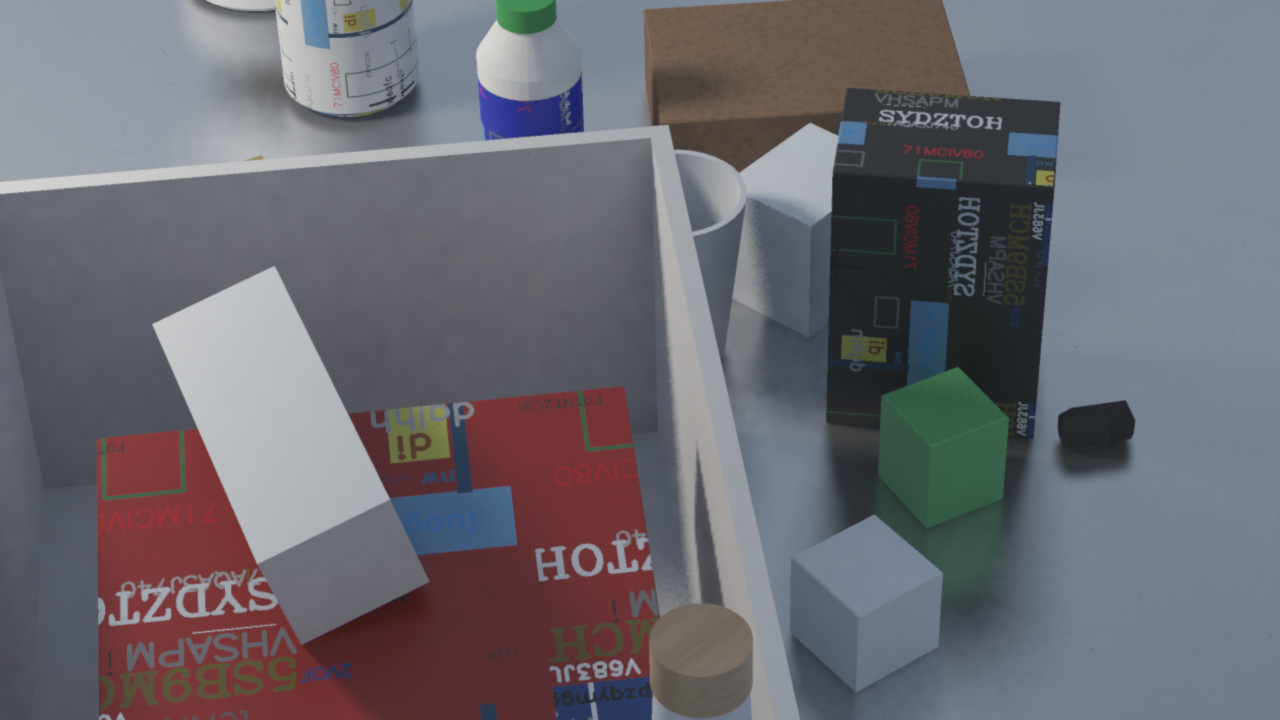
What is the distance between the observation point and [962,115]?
4.362 feet

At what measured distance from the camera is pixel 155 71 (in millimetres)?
1631

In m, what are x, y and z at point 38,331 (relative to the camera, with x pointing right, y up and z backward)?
(-0.264, 0.013, -1.305)

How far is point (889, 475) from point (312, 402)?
12.73 inches

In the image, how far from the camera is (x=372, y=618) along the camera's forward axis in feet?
3.707

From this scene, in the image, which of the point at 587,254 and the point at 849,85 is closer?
the point at 587,254

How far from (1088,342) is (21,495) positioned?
510 mm

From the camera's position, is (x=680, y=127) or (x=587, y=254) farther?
(x=680, y=127)

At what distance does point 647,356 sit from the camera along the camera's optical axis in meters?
1.355

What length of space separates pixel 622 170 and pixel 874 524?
0.614 ft

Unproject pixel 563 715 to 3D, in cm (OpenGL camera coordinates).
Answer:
(-2.8, -13.2, -110.2)

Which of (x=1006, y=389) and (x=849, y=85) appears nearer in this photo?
(x=1006, y=389)

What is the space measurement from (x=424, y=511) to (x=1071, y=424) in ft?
1.141

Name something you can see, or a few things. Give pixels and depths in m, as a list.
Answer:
- block (865,602): 1.234 m
- bottle (529,73): 1.477 m

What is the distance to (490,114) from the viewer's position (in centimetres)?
150.1

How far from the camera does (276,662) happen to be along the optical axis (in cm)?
111.7

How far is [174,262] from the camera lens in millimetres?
1290

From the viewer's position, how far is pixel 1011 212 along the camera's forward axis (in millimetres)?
1298
